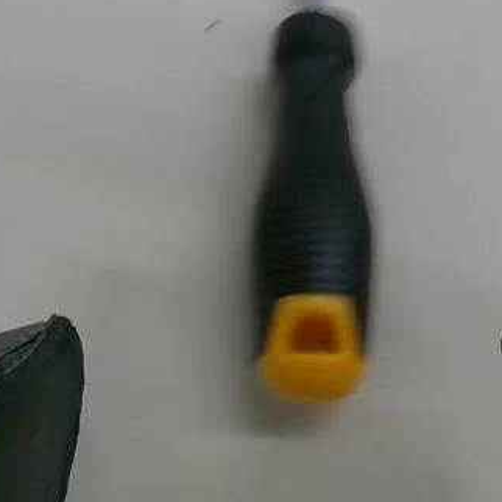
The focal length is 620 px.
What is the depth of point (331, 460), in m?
0.11
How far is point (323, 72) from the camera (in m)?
0.14
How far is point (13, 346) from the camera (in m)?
0.07
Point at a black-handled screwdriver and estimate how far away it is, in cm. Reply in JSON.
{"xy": [312, 226], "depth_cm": 12.0}
